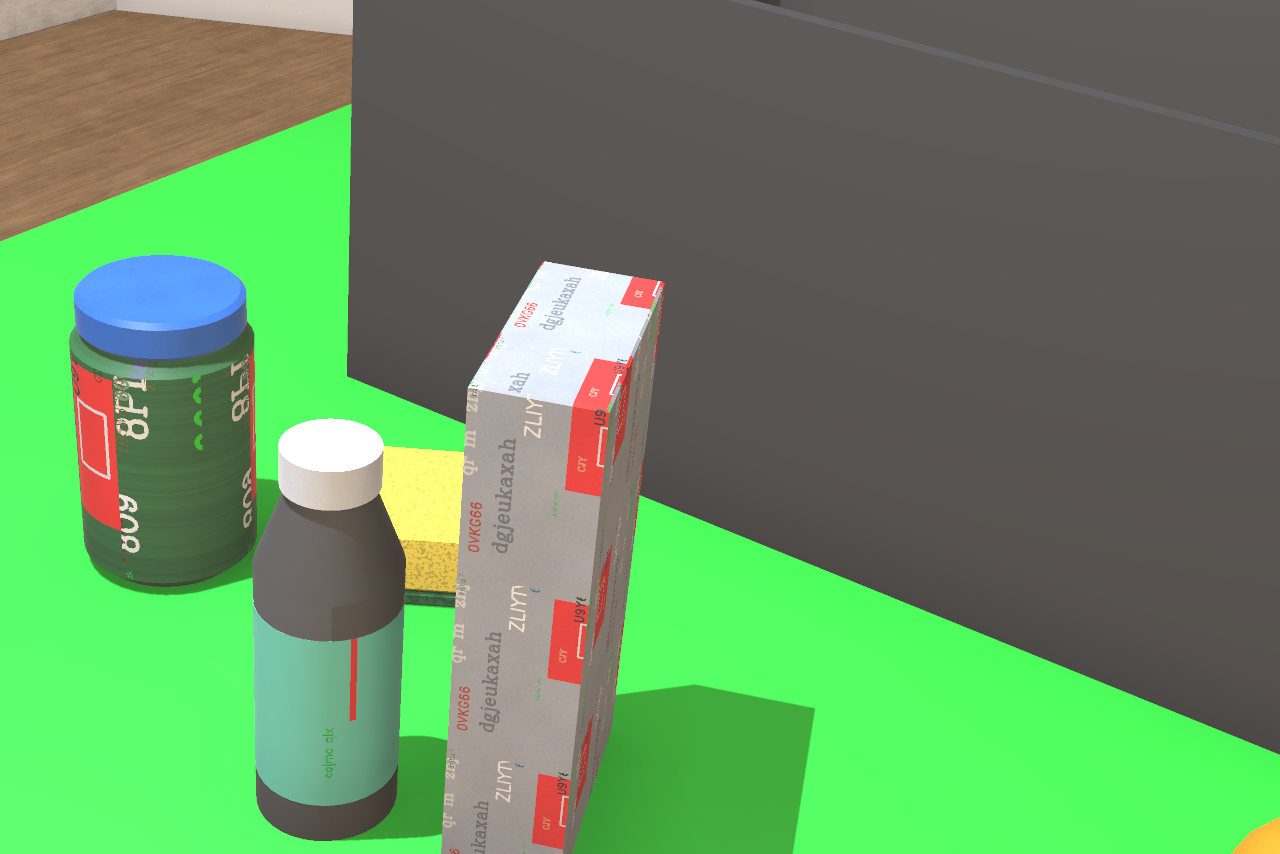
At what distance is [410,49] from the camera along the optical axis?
0.703 meters

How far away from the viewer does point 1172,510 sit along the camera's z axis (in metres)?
0.607

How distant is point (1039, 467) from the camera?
0.628 m

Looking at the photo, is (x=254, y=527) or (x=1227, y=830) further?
(x=254, y=527)

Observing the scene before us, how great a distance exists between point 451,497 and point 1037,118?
26.0 cm

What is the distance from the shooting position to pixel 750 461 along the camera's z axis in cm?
69.5

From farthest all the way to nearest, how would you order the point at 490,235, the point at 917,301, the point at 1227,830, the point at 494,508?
the point at 490,235 > the point at 917,301 > the point at 1227,830 > the point at 494,508

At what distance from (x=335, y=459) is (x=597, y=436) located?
0.086 m

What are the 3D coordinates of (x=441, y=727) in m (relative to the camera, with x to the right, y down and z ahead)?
(-0.069, 0.105, 0.589)

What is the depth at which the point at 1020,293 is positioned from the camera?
60.5 cm

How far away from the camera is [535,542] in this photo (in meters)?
0.462

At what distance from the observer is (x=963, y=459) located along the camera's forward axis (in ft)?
2.110

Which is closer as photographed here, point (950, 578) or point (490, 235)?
point (950, 578)

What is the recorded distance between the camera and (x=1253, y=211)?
0.551 m

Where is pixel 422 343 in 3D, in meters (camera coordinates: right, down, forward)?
(-0.098, -0.038, 0.764)

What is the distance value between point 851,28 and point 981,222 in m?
0.083

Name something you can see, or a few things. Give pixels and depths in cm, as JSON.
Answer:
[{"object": "box", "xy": [546, 557], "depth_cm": 46.4}, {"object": "jar", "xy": [165, 418], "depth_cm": 59.9}]

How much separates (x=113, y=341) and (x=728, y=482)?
255 millimetres
